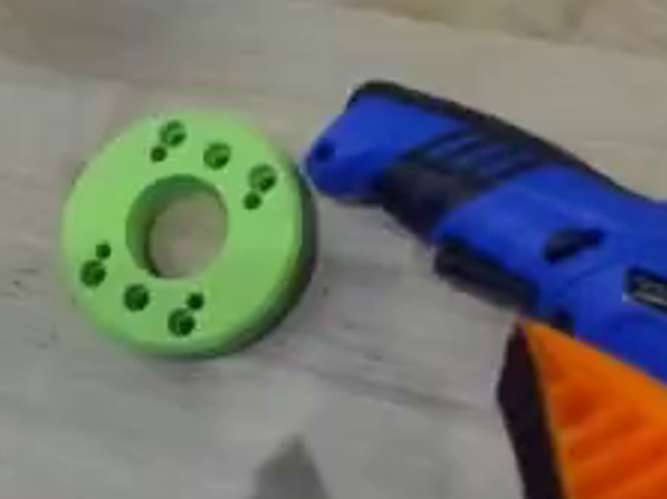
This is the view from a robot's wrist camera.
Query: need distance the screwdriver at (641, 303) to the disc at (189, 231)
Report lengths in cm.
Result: 16.0 centimeters
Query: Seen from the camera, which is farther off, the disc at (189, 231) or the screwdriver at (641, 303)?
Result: The disc, it's more distant.
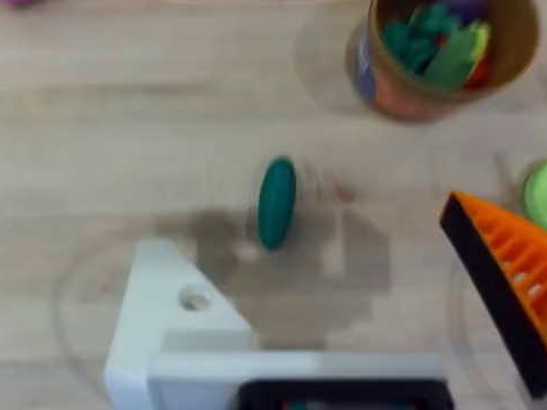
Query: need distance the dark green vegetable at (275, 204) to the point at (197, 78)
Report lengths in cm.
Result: 18.8 centimeters
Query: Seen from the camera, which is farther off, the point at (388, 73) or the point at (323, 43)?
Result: The point at (323, 43), it's more distant.
